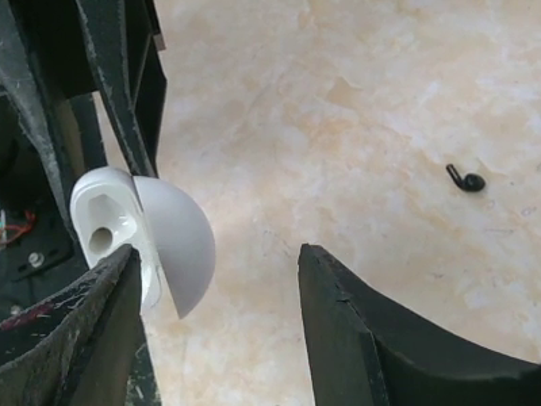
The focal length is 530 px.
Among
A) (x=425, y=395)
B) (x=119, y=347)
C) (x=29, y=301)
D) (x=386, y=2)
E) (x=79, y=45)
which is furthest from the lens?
(x=386, y=2)

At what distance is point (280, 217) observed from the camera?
454mm

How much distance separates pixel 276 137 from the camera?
1.622 ft

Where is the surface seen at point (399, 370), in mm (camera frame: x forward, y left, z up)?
(69, -16, -21)

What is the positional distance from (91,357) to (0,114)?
439 millimetres

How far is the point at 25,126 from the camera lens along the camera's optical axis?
0.169 meters

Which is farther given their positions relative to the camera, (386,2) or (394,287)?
(386,2)

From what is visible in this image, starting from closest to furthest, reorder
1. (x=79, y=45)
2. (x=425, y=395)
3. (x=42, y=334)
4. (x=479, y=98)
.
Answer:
(x=425, y=395) → (x=42, y=334) → (x=79, y=45) → (x=479, y=98)

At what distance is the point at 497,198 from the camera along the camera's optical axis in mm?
406

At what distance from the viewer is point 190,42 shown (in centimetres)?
59.2

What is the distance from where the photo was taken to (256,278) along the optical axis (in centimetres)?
43.5

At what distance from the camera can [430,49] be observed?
1.597 feet

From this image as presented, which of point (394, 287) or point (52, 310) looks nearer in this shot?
point (52, 310)

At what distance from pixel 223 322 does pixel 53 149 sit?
283mm

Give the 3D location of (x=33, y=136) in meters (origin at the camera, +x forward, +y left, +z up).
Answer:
(0.168, 0.078, 0.022)

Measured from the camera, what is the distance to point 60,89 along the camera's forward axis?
210 mm

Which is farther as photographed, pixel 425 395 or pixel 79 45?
pixel 79 45

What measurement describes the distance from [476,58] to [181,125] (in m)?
0.283

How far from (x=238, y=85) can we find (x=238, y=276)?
0.673ft

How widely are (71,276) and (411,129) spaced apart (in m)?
0.334

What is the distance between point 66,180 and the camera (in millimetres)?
172

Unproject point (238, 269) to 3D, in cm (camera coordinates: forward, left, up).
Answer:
(44.3, 2.7, -5.5)
